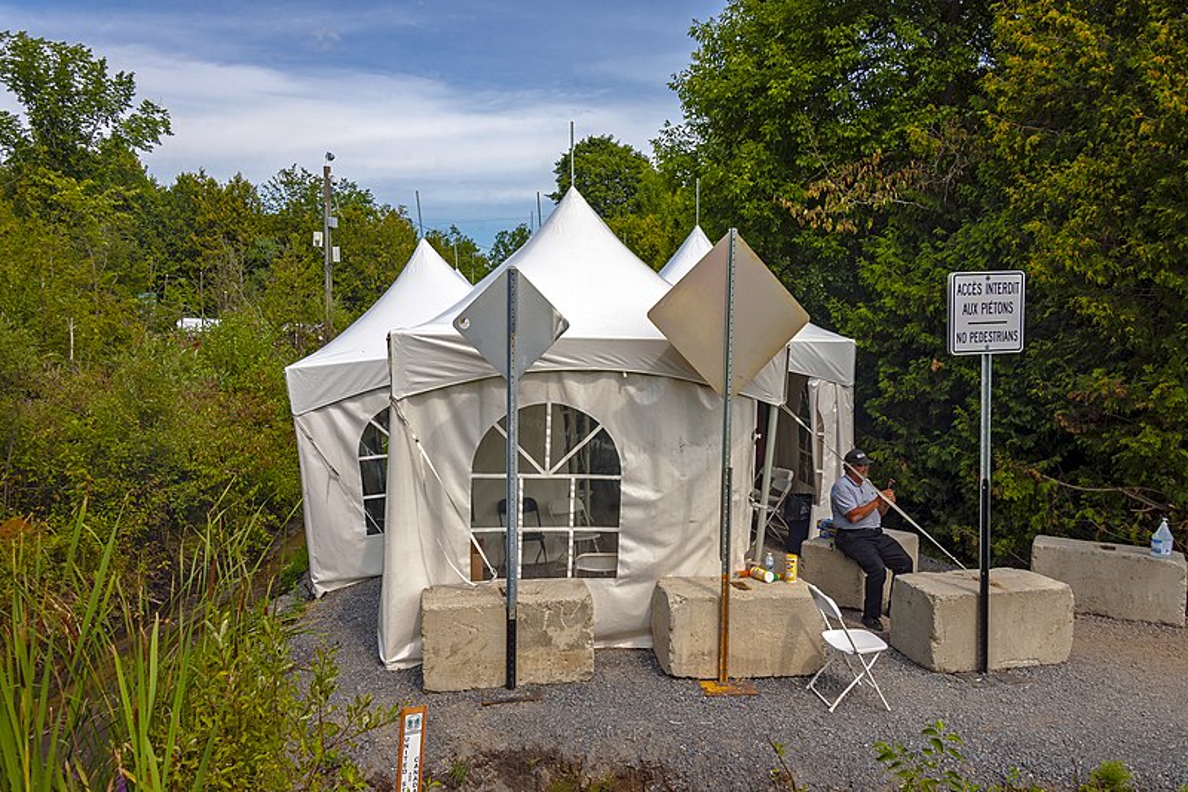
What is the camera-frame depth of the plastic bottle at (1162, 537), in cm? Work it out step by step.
Edges: (1164, 517), (1160, 556)
True size parallel to the image plane ≈ 32.1 cm
Apparent size = √((1164 - 1160)² + (556 - 517)²) = 39 px
Focal length ≈ 850 px
Depth = focal length · true size / apparent size = 850 · 32.1 / 39 = 699.6 cm
